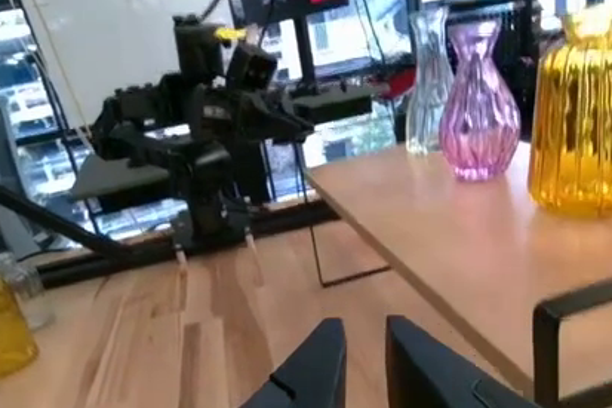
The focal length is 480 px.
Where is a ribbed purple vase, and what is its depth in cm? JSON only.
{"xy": [479, 128], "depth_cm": 36.2}
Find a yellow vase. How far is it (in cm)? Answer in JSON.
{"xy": [591, 113], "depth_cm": 25.5}
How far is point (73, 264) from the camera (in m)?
0.748
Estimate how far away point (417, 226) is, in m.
0.310
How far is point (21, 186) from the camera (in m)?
1.882
